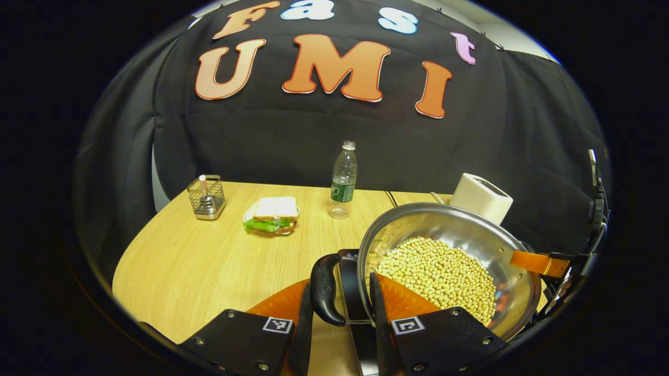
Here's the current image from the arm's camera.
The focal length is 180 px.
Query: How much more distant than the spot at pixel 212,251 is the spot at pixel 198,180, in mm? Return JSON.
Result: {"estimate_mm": 85}
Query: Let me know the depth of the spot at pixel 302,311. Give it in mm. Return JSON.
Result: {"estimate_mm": 87}
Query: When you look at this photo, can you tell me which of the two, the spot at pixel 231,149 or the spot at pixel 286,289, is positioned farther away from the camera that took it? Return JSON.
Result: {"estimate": "spot at pixel 231,149"}
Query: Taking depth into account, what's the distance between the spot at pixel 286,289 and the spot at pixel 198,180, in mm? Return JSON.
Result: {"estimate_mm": 444}
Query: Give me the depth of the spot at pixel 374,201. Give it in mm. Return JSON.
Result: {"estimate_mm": 608}
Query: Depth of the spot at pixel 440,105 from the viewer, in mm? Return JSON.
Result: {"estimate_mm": 577}
